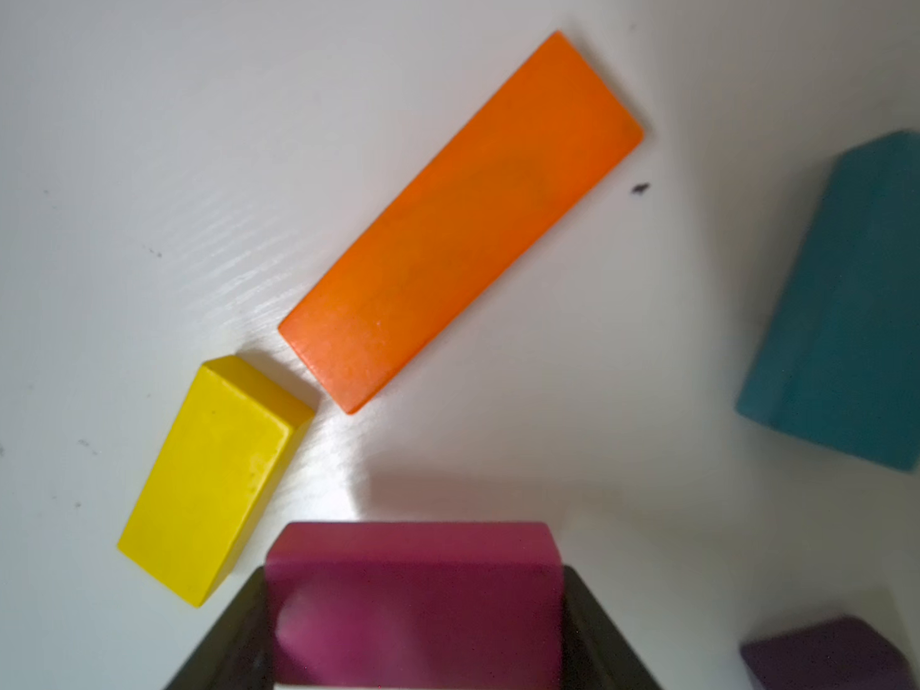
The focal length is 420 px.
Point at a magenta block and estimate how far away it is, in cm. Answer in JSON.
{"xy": [412, 603], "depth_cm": 8.7}
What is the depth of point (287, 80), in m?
0.099
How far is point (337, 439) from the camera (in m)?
0.112
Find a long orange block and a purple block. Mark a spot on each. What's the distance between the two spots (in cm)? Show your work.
Long orange block: at (458, 225), depth ≈ 9.2 cm
Purple block: at (834, 678), depth ≈ 9.1 cm
Offset across the image ≈ 12.3 cm
Depth offset = 9.2 − 9.1 = 0.1 cm
Total distance = √(offset across the image² + depth offset²) = √(12.3² + 0.1²) = 12.3 cm
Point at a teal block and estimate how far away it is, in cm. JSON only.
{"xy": [872, 302], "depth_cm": 8.1}
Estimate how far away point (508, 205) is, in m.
0.090
